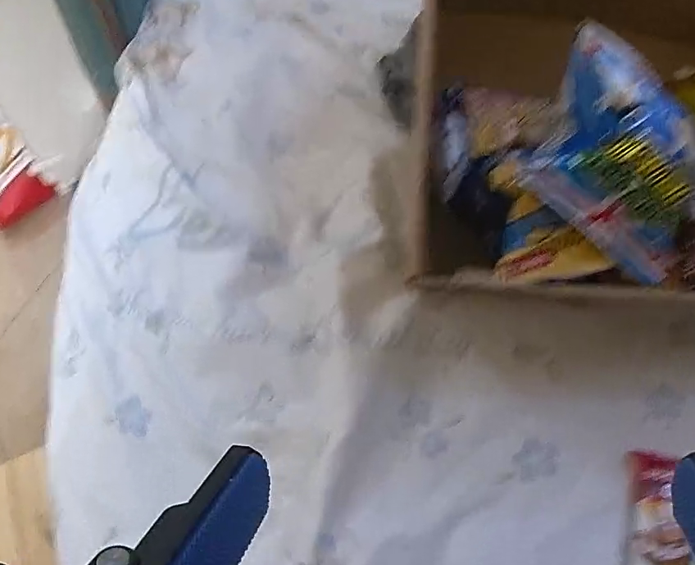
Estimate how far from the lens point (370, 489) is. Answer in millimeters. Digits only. 213
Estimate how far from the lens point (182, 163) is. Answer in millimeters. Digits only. 328
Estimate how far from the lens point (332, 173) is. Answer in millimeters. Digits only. 310
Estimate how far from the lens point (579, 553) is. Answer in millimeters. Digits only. 186
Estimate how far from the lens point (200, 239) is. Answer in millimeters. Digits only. 294
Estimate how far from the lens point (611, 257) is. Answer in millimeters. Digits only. 211
